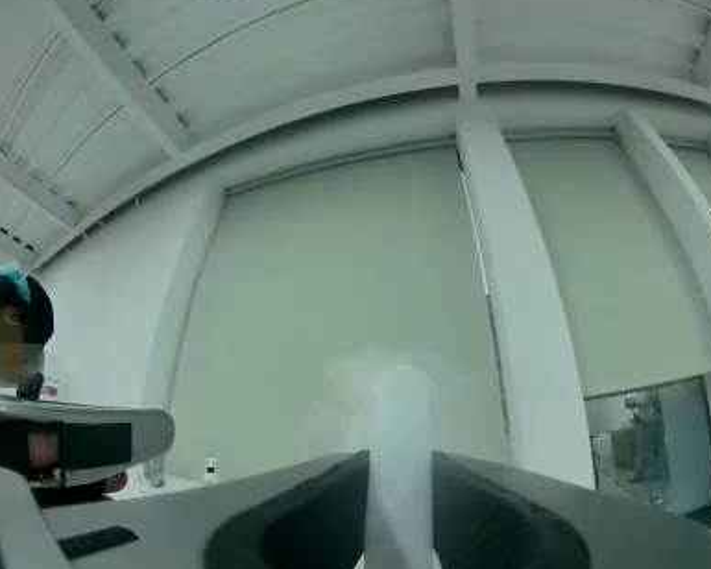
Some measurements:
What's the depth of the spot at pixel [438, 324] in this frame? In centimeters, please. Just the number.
102.9

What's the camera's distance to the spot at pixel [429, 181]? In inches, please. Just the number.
55.7

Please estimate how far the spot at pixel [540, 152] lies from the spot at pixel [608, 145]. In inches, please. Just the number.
19.7

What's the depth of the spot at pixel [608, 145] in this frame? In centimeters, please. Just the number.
120.1

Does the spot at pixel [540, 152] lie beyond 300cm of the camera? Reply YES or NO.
NO

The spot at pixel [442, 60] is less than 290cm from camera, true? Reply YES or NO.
YES

